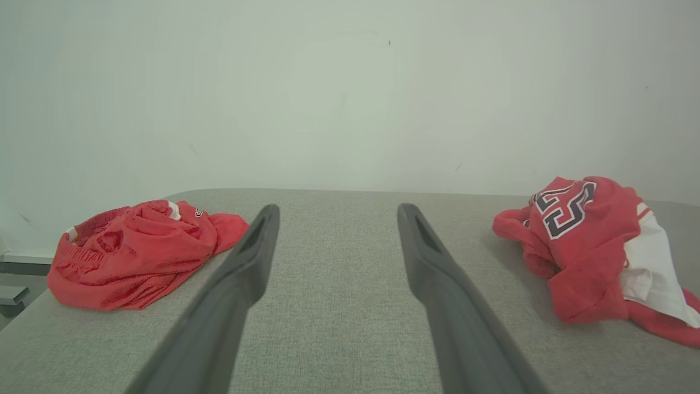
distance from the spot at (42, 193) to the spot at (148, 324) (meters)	0.68
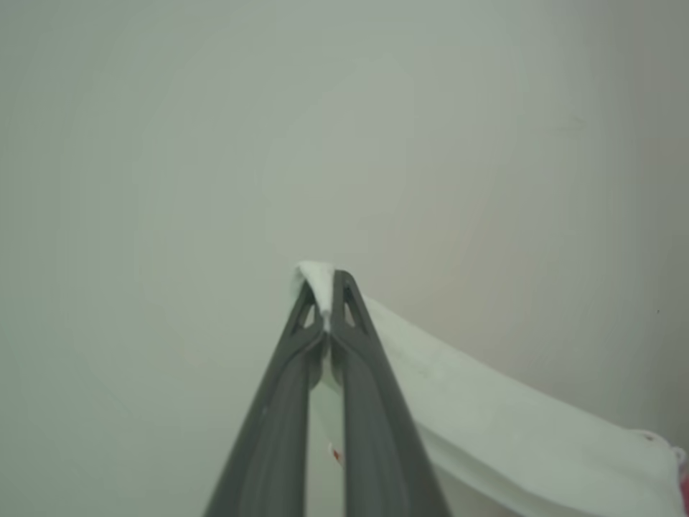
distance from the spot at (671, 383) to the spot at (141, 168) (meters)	0.84
